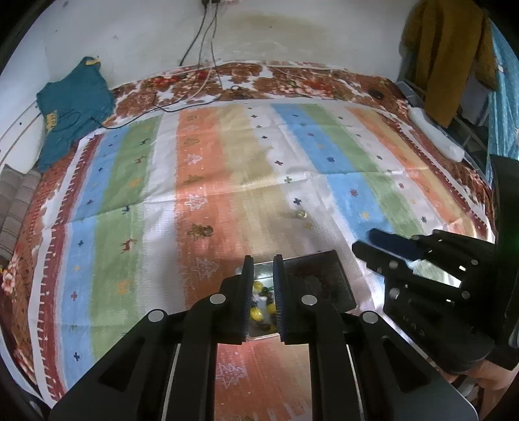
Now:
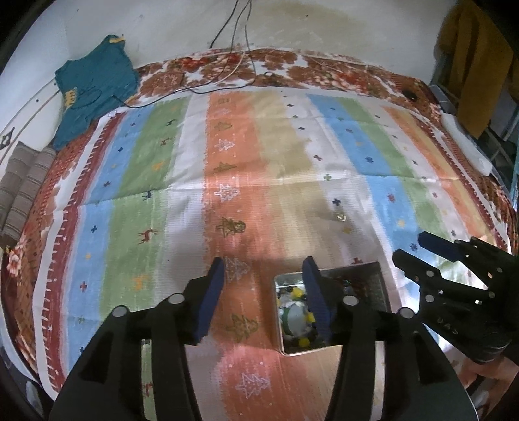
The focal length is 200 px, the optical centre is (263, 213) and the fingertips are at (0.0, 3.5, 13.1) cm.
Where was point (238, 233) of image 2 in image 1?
[206, 236]
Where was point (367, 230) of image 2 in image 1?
[329, 224]
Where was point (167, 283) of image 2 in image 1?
[147, 285]
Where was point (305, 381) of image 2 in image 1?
[280, 369]
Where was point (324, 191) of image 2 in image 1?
[285, 193]
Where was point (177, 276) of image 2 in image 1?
[155, 278]
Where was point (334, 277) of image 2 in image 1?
[296, 271]
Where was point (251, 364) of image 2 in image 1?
[226, 354]
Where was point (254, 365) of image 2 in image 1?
[229, 355]
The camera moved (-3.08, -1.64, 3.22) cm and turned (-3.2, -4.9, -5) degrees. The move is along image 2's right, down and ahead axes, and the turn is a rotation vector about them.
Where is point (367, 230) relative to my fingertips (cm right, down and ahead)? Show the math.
Same point in image 1: (329, 224)
Lens distortion: too large to triangulate
Depth ≈ 31.6 cm
Right of the camera ≈ 18.4 cm
Down from the camera ≈ 2.9 cm
Offset = (right, down, depth) − fingertips = (18.4, 2.9, 31.6) − (0.0, 3.5, 13.1) = (18.4, -0.6, 18.5) cm
Would closing now pinch that exact spot? no
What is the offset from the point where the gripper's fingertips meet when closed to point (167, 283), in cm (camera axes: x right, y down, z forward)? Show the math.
Same point in image 1: (147, 285)
Lens distortion: too large to triangulate
Depth ≈ 24.5 cm
Right of the camera ≈ -13.4 cm
Down from the camera ≈ 9.8 cm
Offset = (right, down, depth) − fingertips = (-13.4, 9.8, 24.5) − (0.0, 3.5, 13.1) = (-13.4, 6.3, 11.4) cm
Would closing now pinch that exact spot? no
